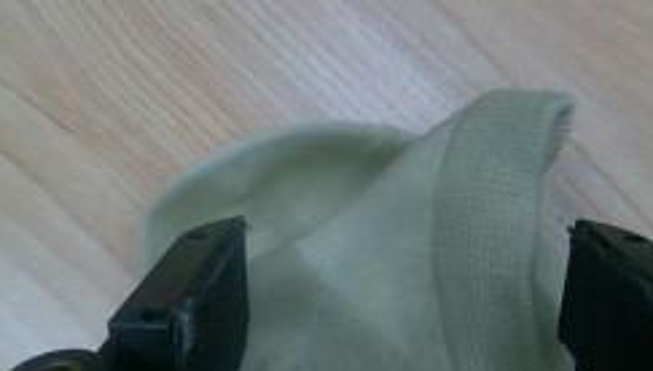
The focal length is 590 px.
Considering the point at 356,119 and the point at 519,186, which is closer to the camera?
the point at 519,186

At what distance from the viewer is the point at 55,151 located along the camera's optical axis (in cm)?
14.2

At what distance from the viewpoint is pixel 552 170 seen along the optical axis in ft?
0.44

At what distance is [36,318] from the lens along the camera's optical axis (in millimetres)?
128

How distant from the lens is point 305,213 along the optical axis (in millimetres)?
120

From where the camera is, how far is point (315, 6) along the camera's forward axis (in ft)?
0.51

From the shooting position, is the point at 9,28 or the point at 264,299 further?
the point at 9,28

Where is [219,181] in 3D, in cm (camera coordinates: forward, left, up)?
(10.5, 1.9, 0.1)

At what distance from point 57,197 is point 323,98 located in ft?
0.22

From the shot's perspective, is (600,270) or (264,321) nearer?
(600,270)

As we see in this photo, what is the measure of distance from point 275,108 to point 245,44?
20 millimetres

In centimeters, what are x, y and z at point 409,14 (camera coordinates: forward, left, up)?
(15.3, -2.2, 4.3)

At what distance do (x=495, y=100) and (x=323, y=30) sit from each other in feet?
0.18

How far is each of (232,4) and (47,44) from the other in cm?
4.8

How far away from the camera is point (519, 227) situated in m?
0.10

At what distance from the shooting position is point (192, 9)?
6.14 inches

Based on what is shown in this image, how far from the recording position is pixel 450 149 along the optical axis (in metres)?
0.11

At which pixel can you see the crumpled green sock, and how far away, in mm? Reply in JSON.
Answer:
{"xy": [372, 358], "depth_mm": 106}
